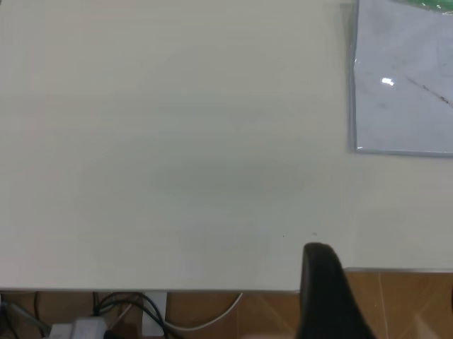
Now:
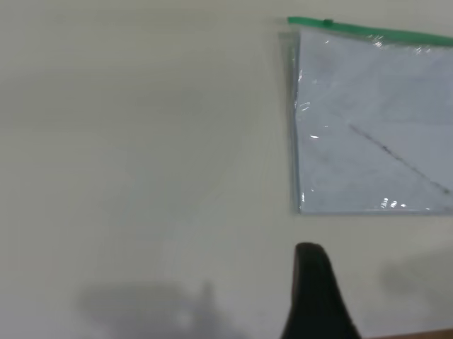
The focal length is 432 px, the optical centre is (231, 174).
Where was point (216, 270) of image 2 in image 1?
[273, 194]
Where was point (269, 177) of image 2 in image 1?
[325, 119]
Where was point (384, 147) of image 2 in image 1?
[441, 97]
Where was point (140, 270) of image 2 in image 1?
[204, 188]
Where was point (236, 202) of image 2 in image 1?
[294, 138]
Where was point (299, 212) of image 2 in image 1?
[355, 150]
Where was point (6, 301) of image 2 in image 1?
[90, 203]
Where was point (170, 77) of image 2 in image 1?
[238, 36]
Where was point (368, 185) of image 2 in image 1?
[424, 130]
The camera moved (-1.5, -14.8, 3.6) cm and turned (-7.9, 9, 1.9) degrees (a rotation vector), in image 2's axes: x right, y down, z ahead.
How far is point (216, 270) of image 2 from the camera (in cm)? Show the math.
Match in image 1: (273, 194)
Lens distortion: small
Without the rotation = (273, 194) rotated by (7.9, -9, -1.9) degrees = (205, 134)
Disparity in y = 134 − 270 = -136 px
Pixels from centre = 134 − 174 = -40 px
Depth = (focal length × move down − pixels from centre × move ahead) ÷ disparity = (432 × (-14.8) − (-40) × 3.6) ÷ (-136) = (-6393.6 − (-144)) ÷ (-136) = -6249.6 ÷ (-136) = 46.0 cm
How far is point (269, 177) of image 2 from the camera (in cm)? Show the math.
Match in image 1: (325, 119)
Lens distortion: small
Without the rotation = (325, 119) rotated by (7.9, -9, -1.9) degrees = (254, 57)
Disparity in y = 57 − 177 = -120 px
Pixels from centre = 57 − 174 = -117 px
Depth = (focal length × move down − pixels from centre × move ahead) ÷ disparity = (432 × (-14.8) − (-117) × 3.6) ÷ (-120) = (-6393.6 − (-421.2)) ÷ (-120) = -5972.4 ÷ (-120) = 49.8 cm
